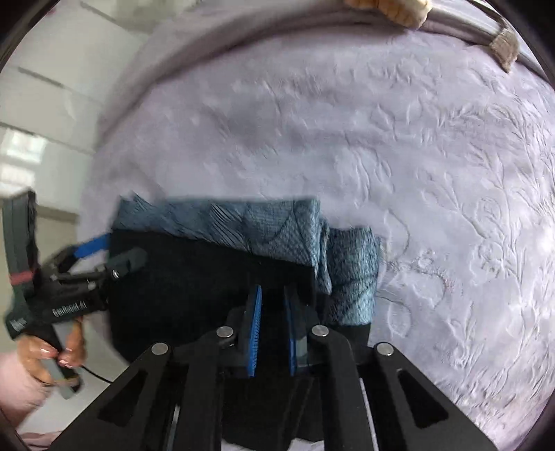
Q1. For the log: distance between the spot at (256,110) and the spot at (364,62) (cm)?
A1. 13 centimeters

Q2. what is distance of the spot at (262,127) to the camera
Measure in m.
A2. 0.19 meters

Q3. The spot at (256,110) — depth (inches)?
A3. 8 inches

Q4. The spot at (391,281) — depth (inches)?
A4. 5 inches

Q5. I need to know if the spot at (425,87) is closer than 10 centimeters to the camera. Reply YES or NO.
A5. NO

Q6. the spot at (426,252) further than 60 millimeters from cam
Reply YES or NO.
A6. YES

